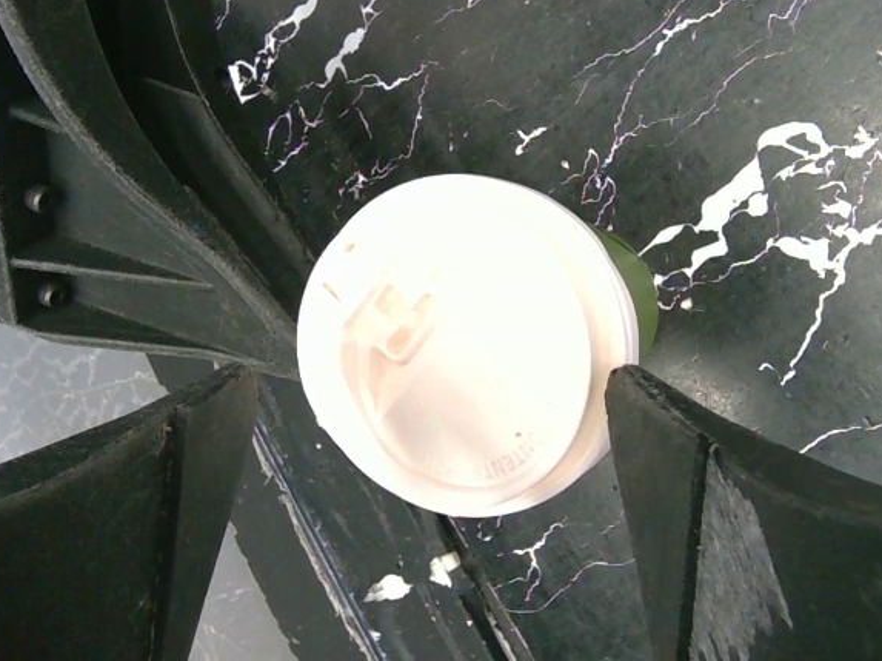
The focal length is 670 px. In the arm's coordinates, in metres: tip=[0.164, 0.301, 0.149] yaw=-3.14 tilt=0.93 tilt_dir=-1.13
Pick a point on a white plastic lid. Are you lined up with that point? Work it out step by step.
White plastic lid: pixel (467, 321)
Where the gripper would land if lowered straight down: (461, 366)
Error right in the image ≈ 0.002 m
Error up in the image ≈ 0.011 m
Image right, in the arm's axes = (cos(yaw), sin(yaw)) = (cos(-3.14), sin(-3.14)) = (-1.000, -0.002)
Image up, in the arm's axes = (-sin(yaw), cos(yaw)) = (0.002, -1.000)
Move = error right × image right + error up × image up = 0.002 × (-1.000, -0.002) + 0.011 × (0.002, -1.000) = (-0.002, -0.011) m
Goal = tip + move = (0.164, 0.301) + (-0.002, -0.011) = (0.162, 0.290) m
Distance to move = √((-0.002)² + (-0.011)²) = 0.011 m
Lined up (within 0.02 m)? 0.011 < 0.02, so yes
